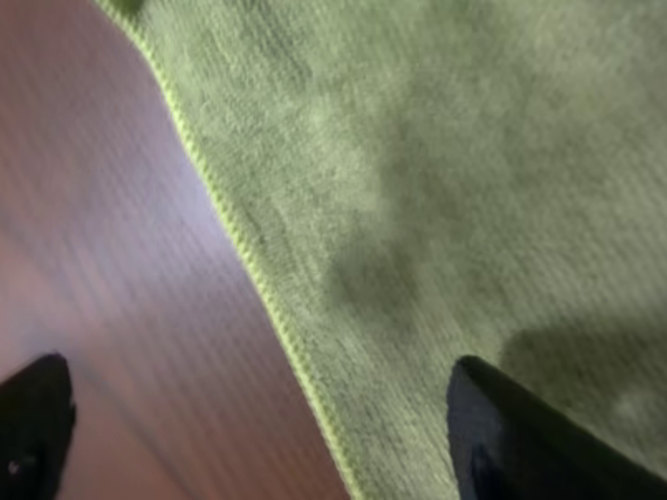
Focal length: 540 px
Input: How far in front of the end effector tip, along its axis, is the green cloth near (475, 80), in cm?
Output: 2.1 centimetres.
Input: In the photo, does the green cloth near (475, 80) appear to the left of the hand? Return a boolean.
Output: False
